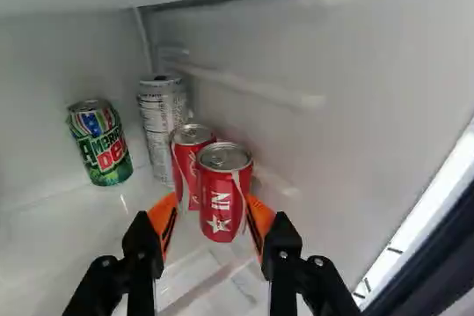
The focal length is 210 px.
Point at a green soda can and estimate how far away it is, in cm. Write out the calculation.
Pixel: (102, 147)
Edges: (85, 100), (119, 182)
Span in the image = √((119 - 85)² + (182 - 100)²) = 89 px
Physical span ≈ 12.7 cm
Distance = focal length · physical span / span in the image = 210 · 12.7 / 89 = 30.0 cm
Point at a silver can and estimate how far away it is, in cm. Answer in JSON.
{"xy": [157, 131], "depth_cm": 27.1}
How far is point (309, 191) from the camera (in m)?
0.18
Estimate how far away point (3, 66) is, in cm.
23.8
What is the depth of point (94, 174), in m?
0.31
